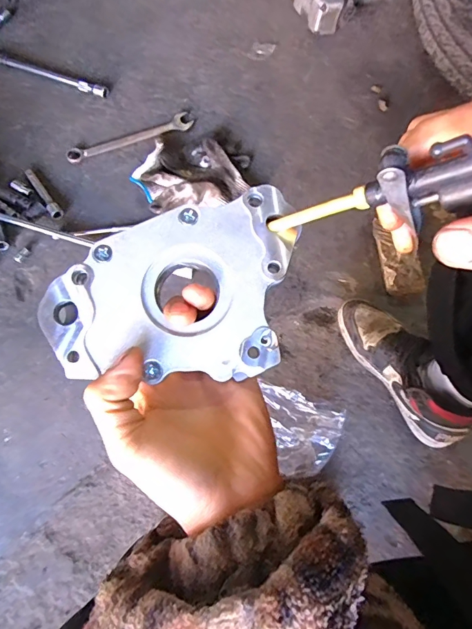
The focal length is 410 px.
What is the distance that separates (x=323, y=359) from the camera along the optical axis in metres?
0.742

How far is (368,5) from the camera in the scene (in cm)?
87.3

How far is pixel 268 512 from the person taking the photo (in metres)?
0.206

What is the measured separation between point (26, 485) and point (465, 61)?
1088mm

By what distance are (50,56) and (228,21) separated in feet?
1.270

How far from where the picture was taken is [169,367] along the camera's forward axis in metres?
0.233

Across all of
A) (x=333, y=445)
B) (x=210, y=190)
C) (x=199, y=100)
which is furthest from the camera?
(x=199, y=100)

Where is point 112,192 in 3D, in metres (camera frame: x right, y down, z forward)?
(-0.241, -0.238, 0.795)

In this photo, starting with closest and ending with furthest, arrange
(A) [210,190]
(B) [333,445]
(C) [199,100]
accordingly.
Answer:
(B) [333,445]
(A) [210,190]
(C) [199,100]

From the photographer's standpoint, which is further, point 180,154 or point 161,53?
point 161,53

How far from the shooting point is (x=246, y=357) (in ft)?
0.771

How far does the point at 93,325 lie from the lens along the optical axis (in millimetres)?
237

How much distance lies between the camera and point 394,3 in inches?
35.07

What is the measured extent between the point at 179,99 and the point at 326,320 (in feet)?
1.761

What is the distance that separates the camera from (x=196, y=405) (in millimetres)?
249

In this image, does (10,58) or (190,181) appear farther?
(10,58)

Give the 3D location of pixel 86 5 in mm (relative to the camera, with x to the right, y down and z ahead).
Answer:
(-340, -704, 931)

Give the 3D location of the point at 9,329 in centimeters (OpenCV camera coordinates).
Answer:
(-38.8, 2.5, 70.0)

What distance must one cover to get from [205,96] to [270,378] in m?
0.582

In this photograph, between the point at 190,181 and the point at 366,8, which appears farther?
the point at 366,8

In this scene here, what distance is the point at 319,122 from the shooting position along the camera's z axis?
821mm

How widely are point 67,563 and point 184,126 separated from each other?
80.9 cm

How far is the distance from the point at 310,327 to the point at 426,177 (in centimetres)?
60.1
